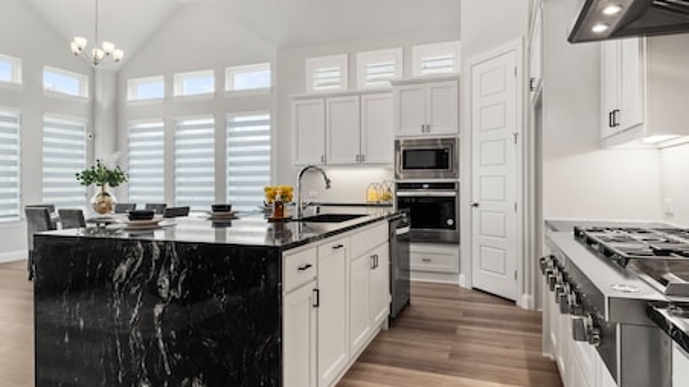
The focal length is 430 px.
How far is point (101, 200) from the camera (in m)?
4.195
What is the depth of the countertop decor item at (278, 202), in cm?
284.6
